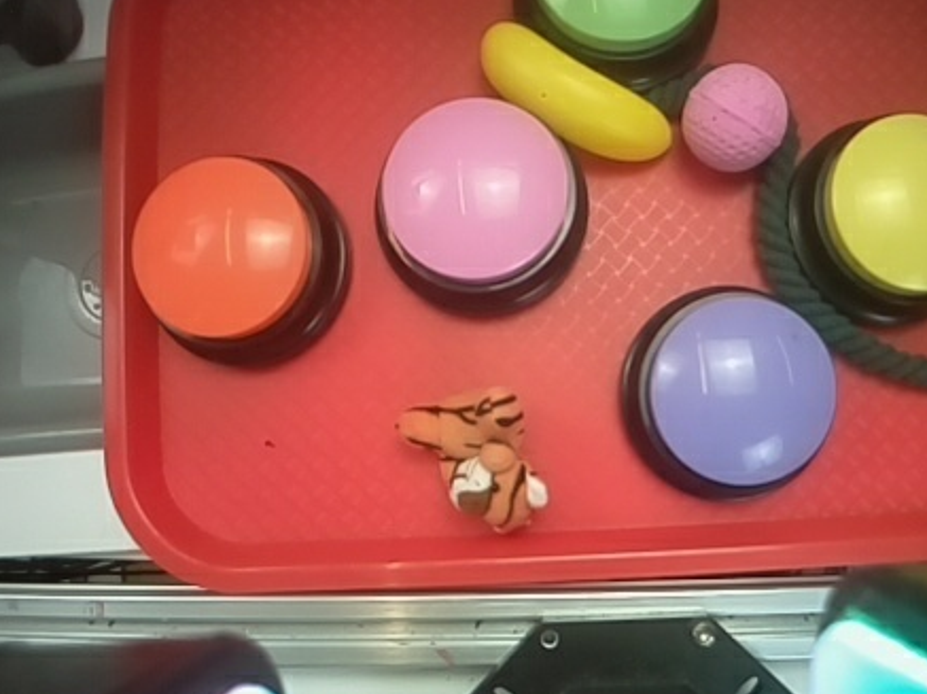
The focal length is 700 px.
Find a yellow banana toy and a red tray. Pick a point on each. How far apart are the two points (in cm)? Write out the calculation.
Yellow banana toy: pixel (573, 94), depth ~ 27.3 cm
Red tray: pixel (238, 39), depth ~ 30.1 cm
Difference across the image ~ 15.6 cm
Depth difference = 30.1 - 27.3 = 2.8 cm
Distance = sqrt(difference across the image**2 + depth difference**2) = sqrt(15.6**2 + 2.8**2) = 15.8 cm
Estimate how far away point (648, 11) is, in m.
0.269
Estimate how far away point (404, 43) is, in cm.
30.1
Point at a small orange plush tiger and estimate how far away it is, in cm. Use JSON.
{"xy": [478, 459], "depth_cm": 26.5}
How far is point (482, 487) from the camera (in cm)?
26.2
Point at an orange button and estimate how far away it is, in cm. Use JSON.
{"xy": [232, 251], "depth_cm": 26.0}
